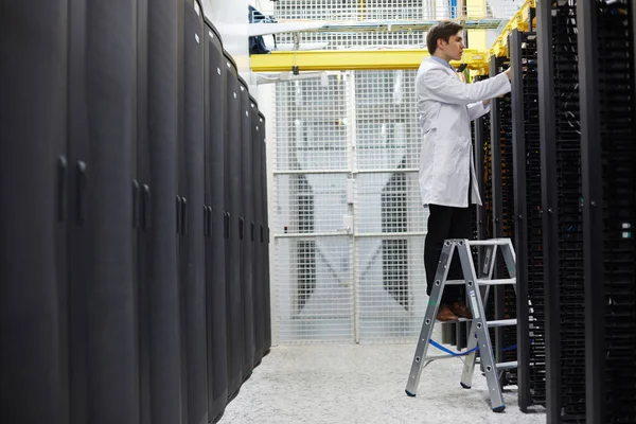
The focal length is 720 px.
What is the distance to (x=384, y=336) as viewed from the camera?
6.91 metres

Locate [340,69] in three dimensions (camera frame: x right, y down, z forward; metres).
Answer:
(0.20, -1.26, 6.38)

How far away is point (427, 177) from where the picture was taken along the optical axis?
4.50 meters

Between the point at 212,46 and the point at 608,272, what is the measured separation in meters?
2.22

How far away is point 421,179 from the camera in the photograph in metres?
4.57

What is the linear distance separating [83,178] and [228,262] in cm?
257

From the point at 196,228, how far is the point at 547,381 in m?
1.59

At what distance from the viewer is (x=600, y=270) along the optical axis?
232 centimetres

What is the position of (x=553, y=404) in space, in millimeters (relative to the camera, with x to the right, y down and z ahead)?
(955, 779, 2924)

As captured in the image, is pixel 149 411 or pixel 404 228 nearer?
pixel 149 411

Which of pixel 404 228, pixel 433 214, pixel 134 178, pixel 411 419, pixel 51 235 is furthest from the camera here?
pixel 404 228

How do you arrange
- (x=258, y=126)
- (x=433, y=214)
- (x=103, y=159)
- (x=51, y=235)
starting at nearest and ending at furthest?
(x=51, y=235) → (x=103, y=159) → (x=433, y=214) → (x=258, y=126)

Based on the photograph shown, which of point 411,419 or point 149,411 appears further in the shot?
point 411,419

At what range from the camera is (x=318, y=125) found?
7062 mm

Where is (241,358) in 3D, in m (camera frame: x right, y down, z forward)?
(-0.48, 0.93, 4.55)

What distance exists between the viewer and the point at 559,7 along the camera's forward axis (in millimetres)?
2959

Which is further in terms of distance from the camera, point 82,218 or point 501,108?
point 501,108

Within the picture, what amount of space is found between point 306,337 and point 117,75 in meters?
5.30

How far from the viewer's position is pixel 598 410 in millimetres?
2299

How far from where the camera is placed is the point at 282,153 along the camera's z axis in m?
7.04

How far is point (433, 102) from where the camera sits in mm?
4562

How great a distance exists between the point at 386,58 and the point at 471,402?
11.0 feet

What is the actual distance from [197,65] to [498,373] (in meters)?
2.44
